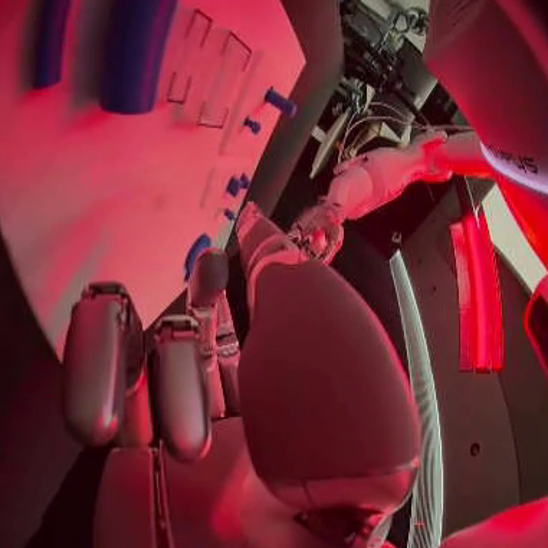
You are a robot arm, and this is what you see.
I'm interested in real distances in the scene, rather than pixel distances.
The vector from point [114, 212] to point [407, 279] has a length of 106 inches.
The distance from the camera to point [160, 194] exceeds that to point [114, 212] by 2 inches.
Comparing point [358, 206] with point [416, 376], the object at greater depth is point [416, 376].
